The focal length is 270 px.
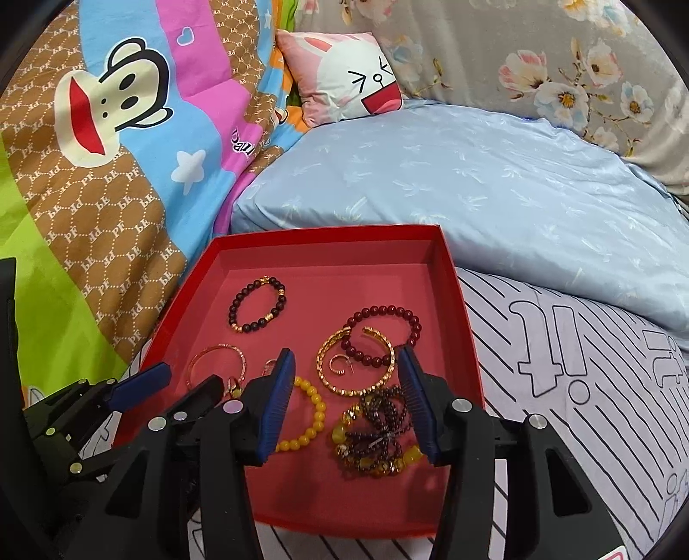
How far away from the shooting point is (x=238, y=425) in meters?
0.070

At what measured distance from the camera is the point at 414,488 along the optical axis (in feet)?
0.427

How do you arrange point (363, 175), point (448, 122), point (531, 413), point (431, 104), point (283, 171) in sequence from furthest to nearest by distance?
point (431, 104) → point (448, 122) → point (283, 171) → point (363, 175) → point (531, 413)

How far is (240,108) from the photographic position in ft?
1.143

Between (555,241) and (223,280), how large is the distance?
382 mm

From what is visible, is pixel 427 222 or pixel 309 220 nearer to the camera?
pixel 427 222

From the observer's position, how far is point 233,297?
0.266m

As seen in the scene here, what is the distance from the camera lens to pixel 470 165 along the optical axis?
365mm

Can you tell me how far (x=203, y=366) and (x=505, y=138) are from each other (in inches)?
29.37

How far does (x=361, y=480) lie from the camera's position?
0.139m

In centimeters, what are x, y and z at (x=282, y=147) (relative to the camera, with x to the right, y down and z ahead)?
(-12.7, -28.5, 47.1)

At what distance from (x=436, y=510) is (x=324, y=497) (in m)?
0.072

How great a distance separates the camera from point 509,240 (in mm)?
235

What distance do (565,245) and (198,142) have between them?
1.553ft

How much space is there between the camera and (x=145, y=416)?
15.2cm

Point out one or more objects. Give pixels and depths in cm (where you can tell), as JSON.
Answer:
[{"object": "yellow bead bracelet", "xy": [308, 413]}, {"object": "gold twisted bangle", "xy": [355, 366]}, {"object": "light blue pillow", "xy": [473, 181], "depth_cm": 32.4}, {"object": "cartoon quilt", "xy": [107, 150]}, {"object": "dark red bead bracelet", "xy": [383, 334]}, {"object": "pink rabbit cushion", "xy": [344, 73], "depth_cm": 54.7}]

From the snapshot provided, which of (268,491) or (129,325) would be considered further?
(129,325)

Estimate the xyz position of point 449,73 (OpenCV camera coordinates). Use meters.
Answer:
(0.353, -0.733, 0.632)
